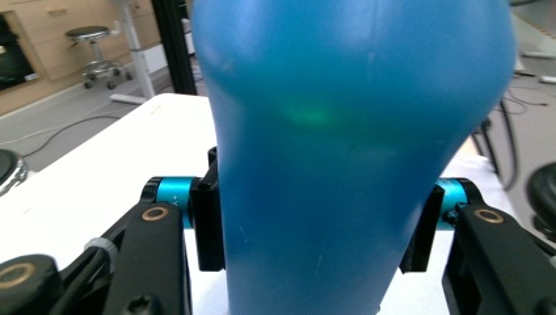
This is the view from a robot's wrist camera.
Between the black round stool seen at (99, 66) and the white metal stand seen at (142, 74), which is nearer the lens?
The white metal stand.
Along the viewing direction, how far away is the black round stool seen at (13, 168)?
761 millimetres.
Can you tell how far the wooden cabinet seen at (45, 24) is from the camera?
2062 millimetres.
